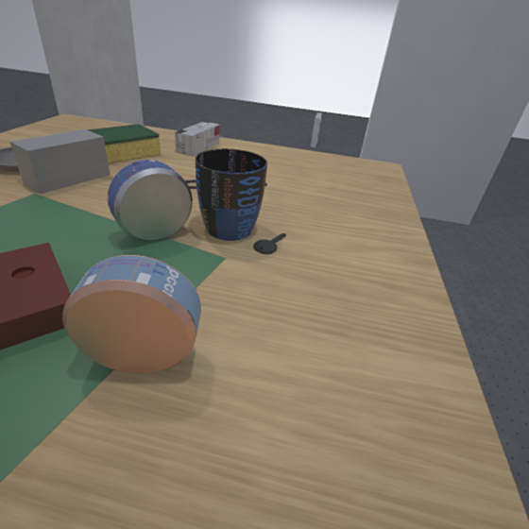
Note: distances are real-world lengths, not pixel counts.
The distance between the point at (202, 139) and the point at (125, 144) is 14.2 centimetres.
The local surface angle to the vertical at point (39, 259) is 90 deg.
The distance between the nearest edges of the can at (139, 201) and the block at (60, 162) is 15.9 centimetres.
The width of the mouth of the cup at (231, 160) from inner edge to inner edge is 7.6 centimetres.
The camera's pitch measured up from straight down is 55 deg.
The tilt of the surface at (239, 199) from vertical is 3 deg.
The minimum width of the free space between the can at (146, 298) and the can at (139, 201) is 12.5 centimetres.
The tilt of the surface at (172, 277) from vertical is 53 deg.
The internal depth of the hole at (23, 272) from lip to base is 0.4 centimetres.
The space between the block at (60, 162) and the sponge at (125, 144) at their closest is 0.8 centimetres.
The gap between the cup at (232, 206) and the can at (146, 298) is 14.9 centimetres.
